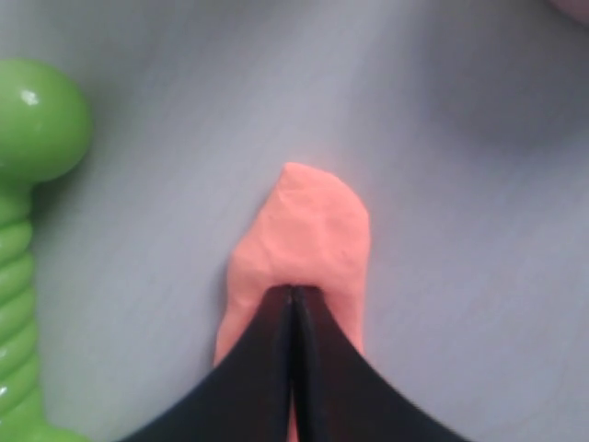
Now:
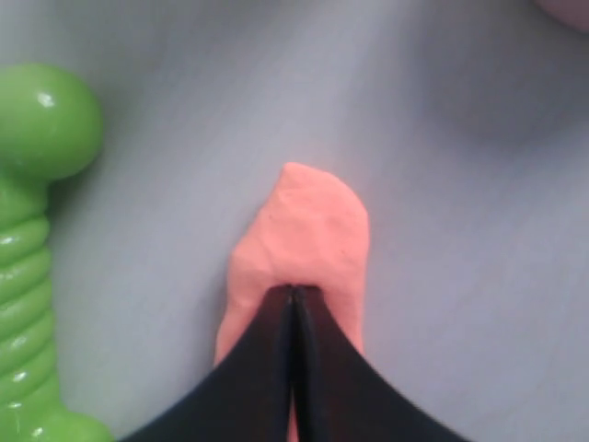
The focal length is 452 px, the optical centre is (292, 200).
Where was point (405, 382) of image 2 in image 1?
hidden
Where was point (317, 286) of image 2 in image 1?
moved
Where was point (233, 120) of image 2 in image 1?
[208, 102]
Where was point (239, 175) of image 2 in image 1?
[217, 169]
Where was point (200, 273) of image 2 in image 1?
[172, 285]
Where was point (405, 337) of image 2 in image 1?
[414, 357]
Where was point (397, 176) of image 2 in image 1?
[406, 169]
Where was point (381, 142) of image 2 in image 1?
[387, 128]
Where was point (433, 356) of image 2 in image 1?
[447, 379]
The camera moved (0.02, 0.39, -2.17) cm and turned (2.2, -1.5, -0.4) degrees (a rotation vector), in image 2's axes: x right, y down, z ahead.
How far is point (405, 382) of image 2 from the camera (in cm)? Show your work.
Match in image 1: hidden, so can't triangulate
Depth ≈ 13.6 cm
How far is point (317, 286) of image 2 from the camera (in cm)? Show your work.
Match in image 1: it moved, so can't triangulate
Depth ≈ 11.8 cm
